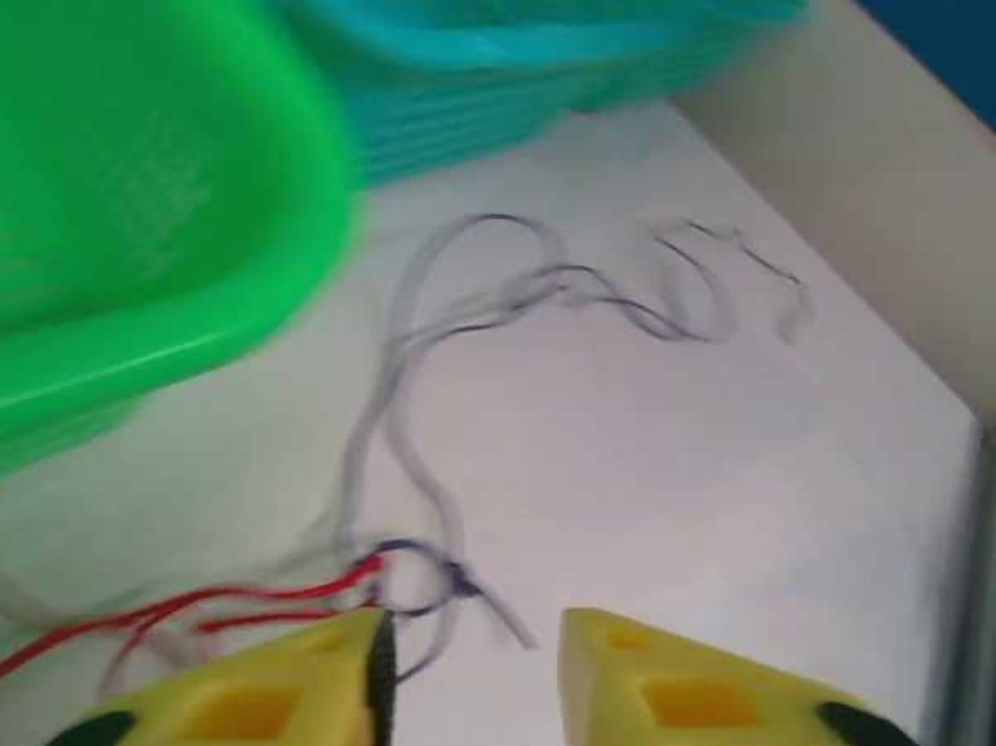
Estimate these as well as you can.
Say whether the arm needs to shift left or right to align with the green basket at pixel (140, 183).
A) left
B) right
A
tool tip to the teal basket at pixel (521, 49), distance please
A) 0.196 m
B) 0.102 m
A
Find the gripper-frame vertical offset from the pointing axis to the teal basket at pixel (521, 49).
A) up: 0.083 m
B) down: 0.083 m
A
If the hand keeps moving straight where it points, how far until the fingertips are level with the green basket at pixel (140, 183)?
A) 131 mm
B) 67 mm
A
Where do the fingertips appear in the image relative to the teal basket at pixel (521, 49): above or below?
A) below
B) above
A
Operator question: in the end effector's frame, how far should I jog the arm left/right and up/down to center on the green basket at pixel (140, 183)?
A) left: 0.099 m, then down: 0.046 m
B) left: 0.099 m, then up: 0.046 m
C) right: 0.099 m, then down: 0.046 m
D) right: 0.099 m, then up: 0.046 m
B
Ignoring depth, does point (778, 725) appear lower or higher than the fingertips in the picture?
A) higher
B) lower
B
